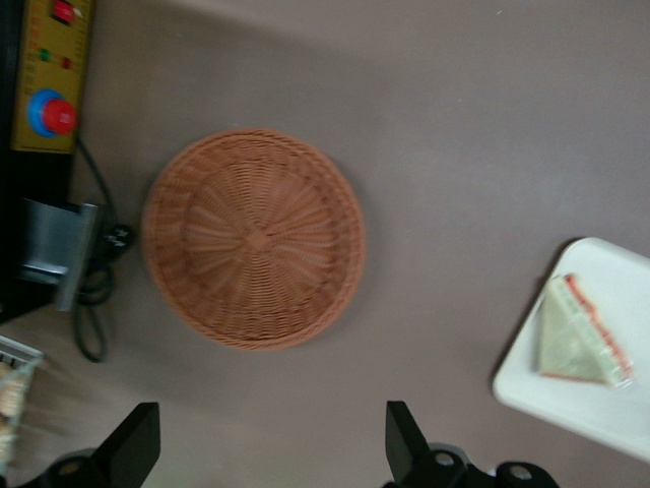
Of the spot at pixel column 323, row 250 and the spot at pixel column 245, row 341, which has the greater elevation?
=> spot at pixel column 245, row 341
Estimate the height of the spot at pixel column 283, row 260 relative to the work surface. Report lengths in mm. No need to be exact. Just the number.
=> 17
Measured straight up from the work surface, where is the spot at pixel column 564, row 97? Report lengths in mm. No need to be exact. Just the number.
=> 0
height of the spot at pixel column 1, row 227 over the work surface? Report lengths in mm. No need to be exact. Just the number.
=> 116
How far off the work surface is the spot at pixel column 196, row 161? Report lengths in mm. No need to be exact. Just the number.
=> 38
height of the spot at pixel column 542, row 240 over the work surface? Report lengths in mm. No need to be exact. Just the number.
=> 0
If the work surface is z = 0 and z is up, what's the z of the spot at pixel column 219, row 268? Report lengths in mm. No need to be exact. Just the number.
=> 16
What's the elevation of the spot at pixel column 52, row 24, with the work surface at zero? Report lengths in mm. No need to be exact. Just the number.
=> 82
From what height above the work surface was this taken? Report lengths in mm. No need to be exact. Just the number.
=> 554
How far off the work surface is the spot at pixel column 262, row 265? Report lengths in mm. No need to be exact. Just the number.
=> 16
